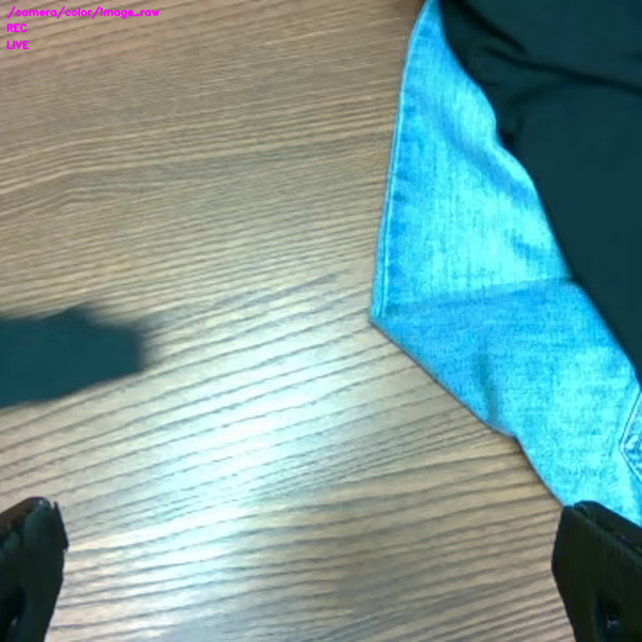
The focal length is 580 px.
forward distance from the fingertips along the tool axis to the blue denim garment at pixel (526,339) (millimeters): 219
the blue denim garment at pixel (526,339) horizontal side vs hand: right
